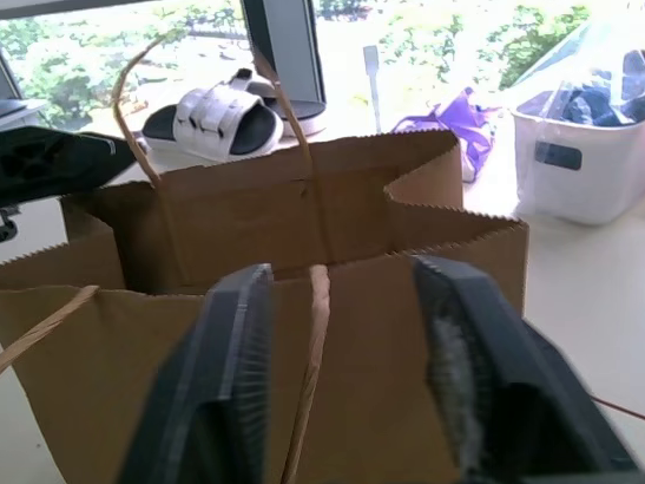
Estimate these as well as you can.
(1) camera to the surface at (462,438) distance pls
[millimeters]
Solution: 74 mm
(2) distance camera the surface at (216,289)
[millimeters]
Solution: 84 mm
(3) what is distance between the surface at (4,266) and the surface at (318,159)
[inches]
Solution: 6.0 in
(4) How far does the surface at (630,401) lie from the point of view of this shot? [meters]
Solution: 0.247 m
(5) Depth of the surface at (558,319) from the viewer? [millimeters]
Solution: 301 mm
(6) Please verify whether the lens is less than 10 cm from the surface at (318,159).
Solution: no
